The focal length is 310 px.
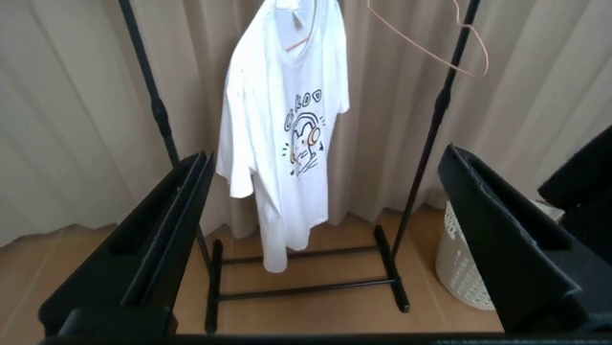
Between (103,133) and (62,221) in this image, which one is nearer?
(103,133)

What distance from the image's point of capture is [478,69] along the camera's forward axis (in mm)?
1035

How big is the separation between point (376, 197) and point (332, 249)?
31.0cm

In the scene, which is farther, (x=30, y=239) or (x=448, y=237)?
(x=30, y=239)

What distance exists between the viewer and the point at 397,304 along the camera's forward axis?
1230mm

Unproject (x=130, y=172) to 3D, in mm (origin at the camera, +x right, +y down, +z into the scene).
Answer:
(-647, -4, 1158)

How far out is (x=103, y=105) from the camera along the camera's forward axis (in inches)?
38.54

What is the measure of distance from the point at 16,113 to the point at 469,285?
1.66m

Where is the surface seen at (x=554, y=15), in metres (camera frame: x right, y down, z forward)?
(0.754, -0.474, 0.935)

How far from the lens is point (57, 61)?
899 millimetres

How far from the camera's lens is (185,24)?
0.85m

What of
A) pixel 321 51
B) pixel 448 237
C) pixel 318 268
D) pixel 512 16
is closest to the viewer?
pixel 321 51

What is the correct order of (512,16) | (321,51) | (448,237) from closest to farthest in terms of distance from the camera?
(321,51) → (512,16) → (448,237)

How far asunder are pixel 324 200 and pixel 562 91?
3.174 feet

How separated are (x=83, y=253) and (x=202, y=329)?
730 mm

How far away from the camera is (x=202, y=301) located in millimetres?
1251

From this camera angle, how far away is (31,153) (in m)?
1.13

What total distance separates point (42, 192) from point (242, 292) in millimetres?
916

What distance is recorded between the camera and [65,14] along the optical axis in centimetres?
80.7

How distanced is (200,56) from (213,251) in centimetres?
87.7

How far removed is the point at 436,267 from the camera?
1.32 meters

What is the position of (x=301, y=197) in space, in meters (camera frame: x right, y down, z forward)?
(-0.007, 0.075, 0.952)

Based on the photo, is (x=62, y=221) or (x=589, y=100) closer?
(x=589, y=100)
